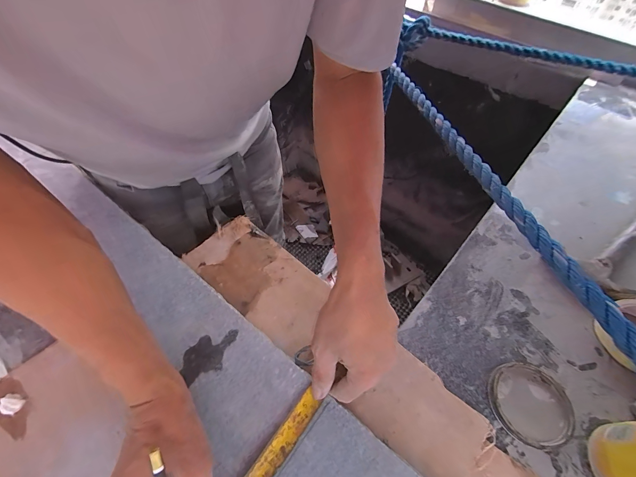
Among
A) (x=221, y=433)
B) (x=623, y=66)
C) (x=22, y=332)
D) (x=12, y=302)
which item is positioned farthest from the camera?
(x=623, y=66)

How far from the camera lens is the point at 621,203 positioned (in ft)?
1.761

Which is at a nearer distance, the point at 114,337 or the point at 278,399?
the point at 114,337

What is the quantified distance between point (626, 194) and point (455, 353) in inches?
20.03

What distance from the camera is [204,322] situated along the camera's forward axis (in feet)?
1.206

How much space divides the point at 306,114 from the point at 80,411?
1895 millimetres

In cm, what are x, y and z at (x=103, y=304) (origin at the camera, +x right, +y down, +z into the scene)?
(-19.3, 5.9, 26.8)

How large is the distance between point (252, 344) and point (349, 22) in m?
0.336

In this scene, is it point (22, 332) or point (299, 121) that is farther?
point (299, 121)

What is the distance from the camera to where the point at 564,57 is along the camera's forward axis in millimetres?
694

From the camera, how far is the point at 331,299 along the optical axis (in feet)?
0.906

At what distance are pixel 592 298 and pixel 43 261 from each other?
1.577ft

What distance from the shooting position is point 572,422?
343 millimetres

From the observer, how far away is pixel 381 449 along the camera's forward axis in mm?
295

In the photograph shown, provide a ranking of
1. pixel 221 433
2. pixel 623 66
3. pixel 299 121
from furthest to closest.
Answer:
pixel 299 121 > pixel 623 66 > pixel 221 433

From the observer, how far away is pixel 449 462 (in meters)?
0.307

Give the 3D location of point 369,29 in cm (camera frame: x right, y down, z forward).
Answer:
(4.2, -16.8, 24.0)

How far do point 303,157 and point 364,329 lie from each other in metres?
2.011

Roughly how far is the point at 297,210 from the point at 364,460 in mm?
1785

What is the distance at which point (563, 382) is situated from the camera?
1.226 feet

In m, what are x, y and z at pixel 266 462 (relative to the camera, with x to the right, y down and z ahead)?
(-0.049, 0.216, 0.286)

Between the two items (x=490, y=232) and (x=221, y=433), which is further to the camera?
(x=490, y=232)

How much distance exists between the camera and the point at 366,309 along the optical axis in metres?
0.261
